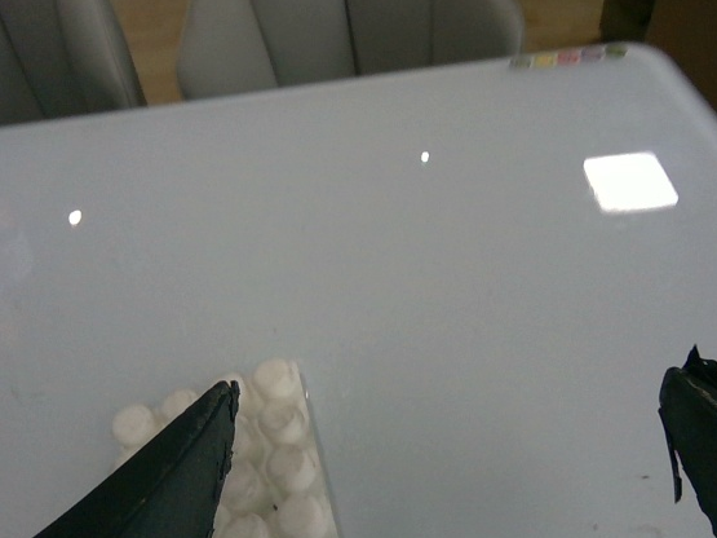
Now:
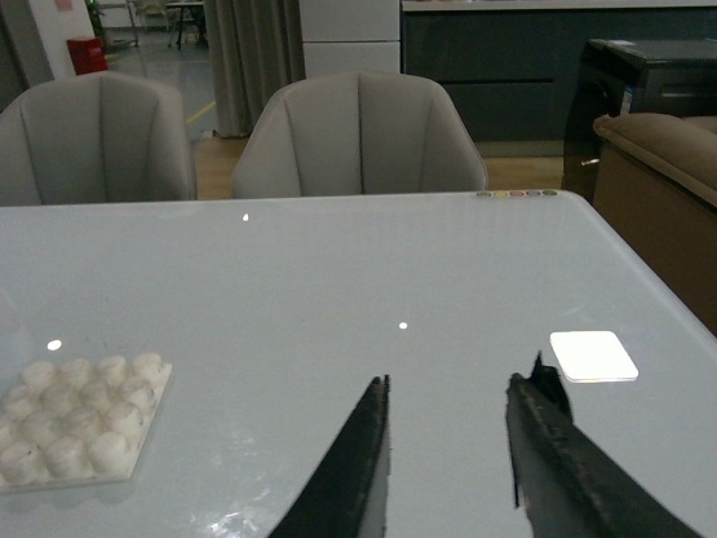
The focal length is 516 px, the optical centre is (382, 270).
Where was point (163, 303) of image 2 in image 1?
[92, 298]
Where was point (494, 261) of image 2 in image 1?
[539, 188]
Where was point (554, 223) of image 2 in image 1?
[623, 105]
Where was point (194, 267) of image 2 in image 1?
[132, 227]
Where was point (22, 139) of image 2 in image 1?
out of view
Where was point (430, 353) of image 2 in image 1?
[455, 375]
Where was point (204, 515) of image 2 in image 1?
out of view
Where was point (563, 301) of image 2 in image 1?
[644, 261]
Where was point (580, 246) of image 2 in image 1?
[663, 148]
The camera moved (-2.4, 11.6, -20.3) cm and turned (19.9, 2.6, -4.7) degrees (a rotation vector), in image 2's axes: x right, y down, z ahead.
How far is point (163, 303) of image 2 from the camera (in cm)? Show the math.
Match in image 1: (92, 298)
Lens distortion: small
Without the rotation = (92, 298) rotated by (-19.9, -2.6, 4.7) degrees = (27, 464)
Disparity in y = 464 - 303 = 161 px
Pixels from centre = 464 - 270 = 194 px
Depth = (focal length * move down - pixels from centre * move ahead) / disparity = (516 * 11.6 - 194 * (-20.3)) / 161 = (5985.6 - (-3938.2)) / 161 = 9923.8 / 161 = 61.6 cm
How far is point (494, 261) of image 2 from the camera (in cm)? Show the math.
Match in image 1: (539, 188)
Lens distortion: small
Without the rotation = (539, 188) rotated by (-19.9, -2.6, 4.7) degrees = (514, 381)
Disparity in y = 381 - 261 = 120 px
Pixels from centre = 381 - 270 = 111 px
Depth = (focal length * move down - pixels from centre * move ahead) / disparity = (516 * 11.6 - 111 * (-20.3)) / 120 = (5985.6 - (-2253.3)) / 120 = 8238.9 / 120 = 68.7 cm
